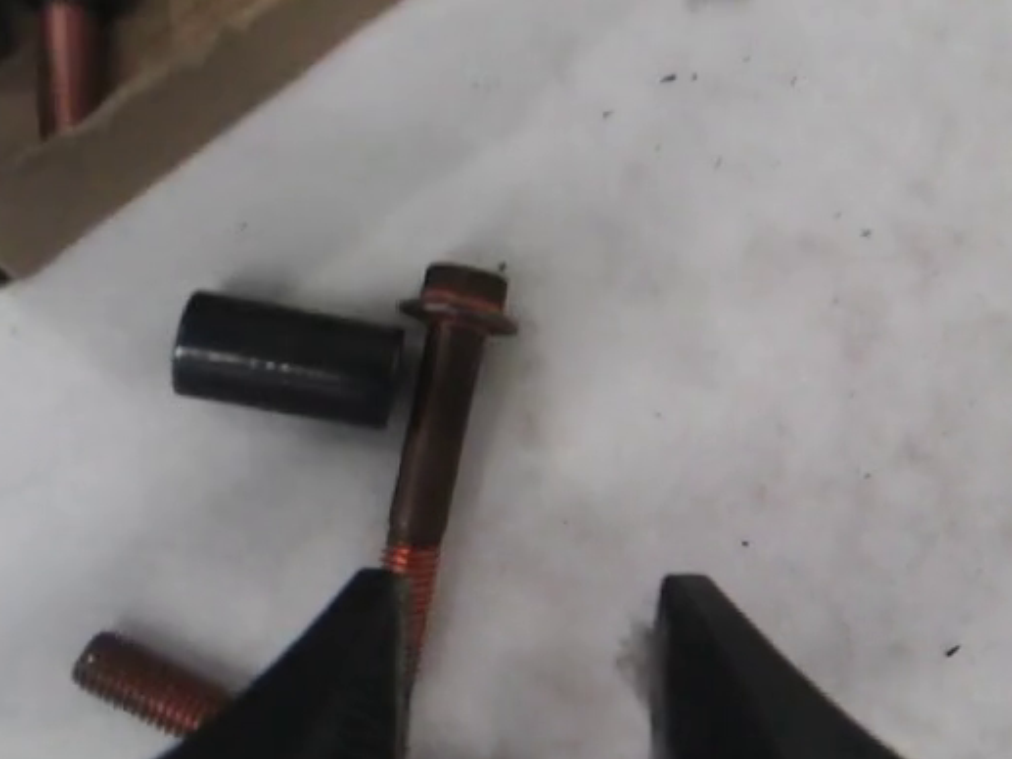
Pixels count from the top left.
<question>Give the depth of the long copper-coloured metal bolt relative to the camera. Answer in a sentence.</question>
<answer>The long copper-coloured metal bolt sits about 15.9 centimeters away.</answer>
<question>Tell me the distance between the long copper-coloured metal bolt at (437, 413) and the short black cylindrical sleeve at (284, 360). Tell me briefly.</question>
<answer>Roughly 2.6 centimeters in a straight line.</answer>
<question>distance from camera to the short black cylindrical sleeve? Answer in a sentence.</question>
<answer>I'd say 15.2 centimeters.</answer>
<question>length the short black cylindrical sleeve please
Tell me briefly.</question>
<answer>Estimated 3.5 centimeters.</answer>
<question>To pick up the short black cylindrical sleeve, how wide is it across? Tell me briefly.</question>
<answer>1.7 centimeters</answer>
